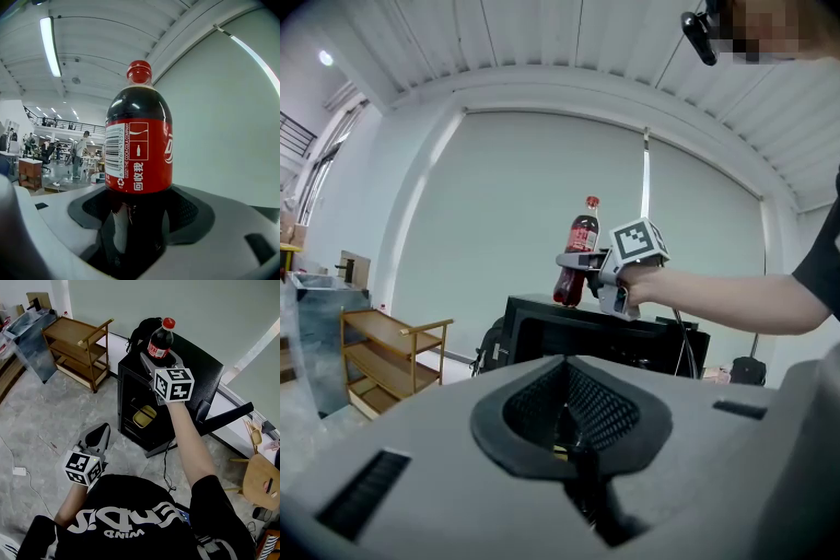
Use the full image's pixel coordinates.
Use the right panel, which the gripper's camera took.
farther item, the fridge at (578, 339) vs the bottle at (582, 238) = the fridge
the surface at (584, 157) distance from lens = 1.128 m
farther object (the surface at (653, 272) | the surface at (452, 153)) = the surface at (452, 153)
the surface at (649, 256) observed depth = 0.229 m
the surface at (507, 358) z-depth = 0.304 m
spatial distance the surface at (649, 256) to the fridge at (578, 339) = 0.459 m
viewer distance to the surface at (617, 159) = 1.132 m
